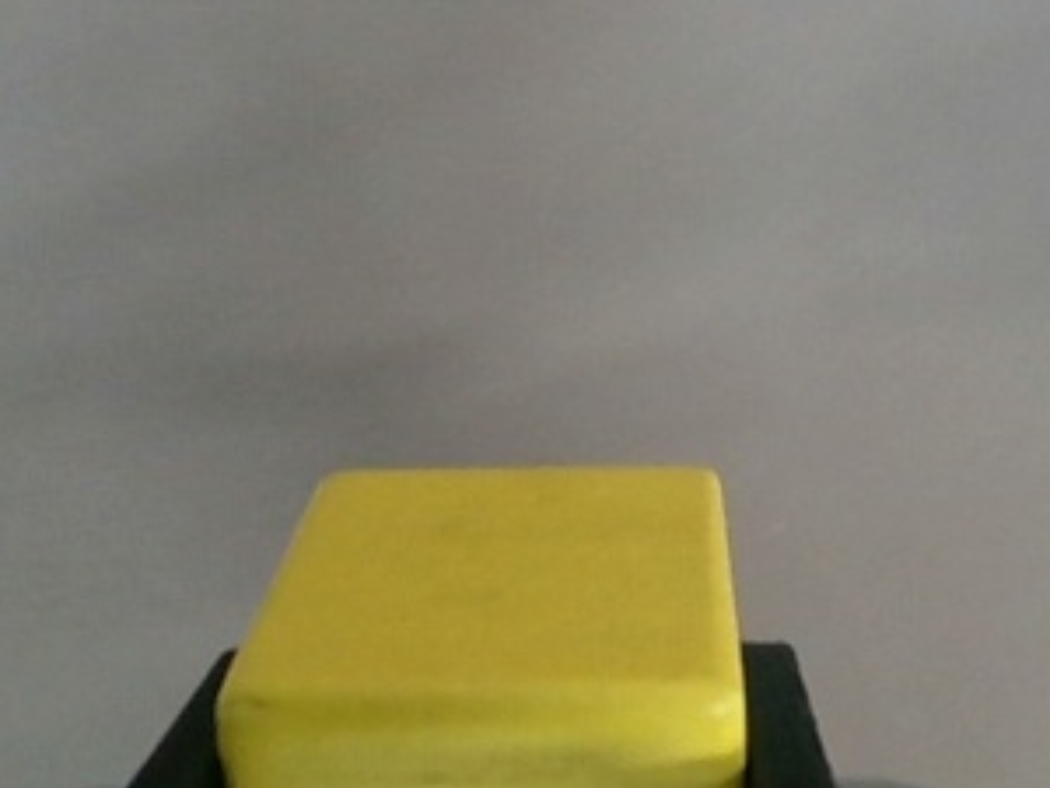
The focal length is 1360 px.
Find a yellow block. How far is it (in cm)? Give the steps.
Pixel: (481, 709)
Endpoints: (225, 759), (743, 759)
Size in pixels = 743 − 225 = 518 px
True size ≈ 4.9 cm
Distance from the camera = focal length × true size ÷ size in pixels = 1360 × 4.9 ÷ 518 = 12.9 cm
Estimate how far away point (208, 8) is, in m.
0.270
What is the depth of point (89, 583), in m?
0.312
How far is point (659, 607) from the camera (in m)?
0.139
